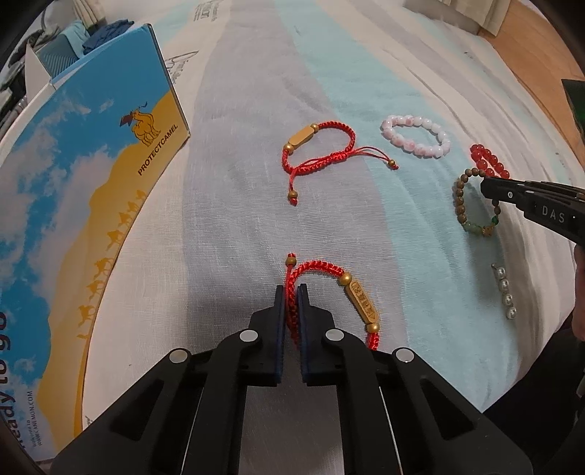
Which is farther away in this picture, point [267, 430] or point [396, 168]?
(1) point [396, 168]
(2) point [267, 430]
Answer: 1
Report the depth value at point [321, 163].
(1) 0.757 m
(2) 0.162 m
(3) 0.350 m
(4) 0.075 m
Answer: 2
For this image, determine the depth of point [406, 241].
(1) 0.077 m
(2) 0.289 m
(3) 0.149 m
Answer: 3
